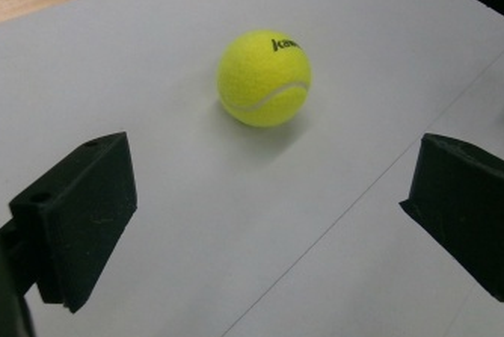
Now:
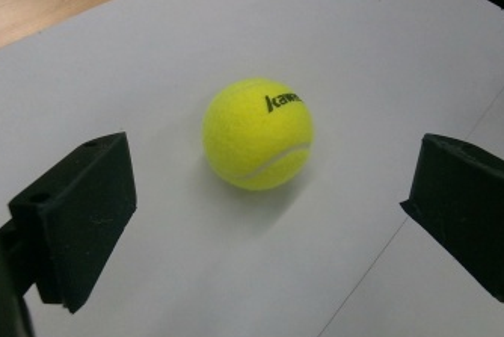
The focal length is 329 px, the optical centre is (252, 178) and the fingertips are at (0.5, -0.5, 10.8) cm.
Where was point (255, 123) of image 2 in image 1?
[263, 59]
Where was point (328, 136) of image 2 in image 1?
[325, 96]
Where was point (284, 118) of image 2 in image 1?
[286, 57]
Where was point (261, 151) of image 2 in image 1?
[267, 82]
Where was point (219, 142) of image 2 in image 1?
[232, 76]
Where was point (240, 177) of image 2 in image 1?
[248, 108]
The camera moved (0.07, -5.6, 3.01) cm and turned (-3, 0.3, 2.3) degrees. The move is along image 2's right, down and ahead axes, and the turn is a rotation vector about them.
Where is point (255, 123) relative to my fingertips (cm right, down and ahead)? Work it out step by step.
In image 1: (263, 59)
Lens distortion: small
With the camera's turn undone = (263, 59) rotated by (3, -0.3, -2.3) degrees = (256, 39)
Parallax in y = 39 − 123 = -84 px
Pixels from centre = 39 − 178 = -139 px
Depth = (focal length × move down − pixels from centre × move ahead) / parallax = (329 × (-5.6) − (-139) × 3.01) / (-84) = (-1842.4 − (-418.39)) / (-84) = -1424.01 / (-84) = 17.0 cm
Right of the camera = (x − centre x) × depth / focal length = (255 − 252) × 17.0 / 329 = 0.2 cm
Down from the camera = (y − centre y) × depth / focal length = (123 − 178) × 17.0 / 329 = -2.8 cm
From the fingertips = (right, down, depth) − fingertips = (0.2, -2.8, 17.0) − (0.5, -0.5, 10.8) = (-0.3, -2.3, 6.2) cm
Would closing now pinch that exact spot? no
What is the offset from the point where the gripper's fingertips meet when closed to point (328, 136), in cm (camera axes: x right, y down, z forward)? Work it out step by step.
In image 1: (325, 96)
Lens distortion: small
With the camera's turn undone = (325, 96) rotated by (3, -0.3, -2.3) degrees = (321, 75)
Parallax in y = 75 − 136 = -61 px
Pixels from centre = 75 − 178 = -103 px
Depth = (focal length × move down − pixels from centre × move ahead) / parallax = (329 × (-5.6) − (-103) × 3.01) / (-61) = (-1842.4 − (-310.03)) / (-61) = -1532.37 / (-61) = 25.1 cm
Right of the camera = (x − centre x) × depth / focal length = (328 − 252) × 25.1 / 329 = 5.8 cm
Down from the camera = (y − centre y) × depth / focal length = (136 − 178) × 25.1 / 329 = -3.2 cm
From the fingertips = (right, down, depth) − fingertips = (5.8, -3.2, 25.1) − (0.5, -0.5, 10.8) = (5.3, -2.7, 14.3) cm
Would closing now pinch that exact spot? no
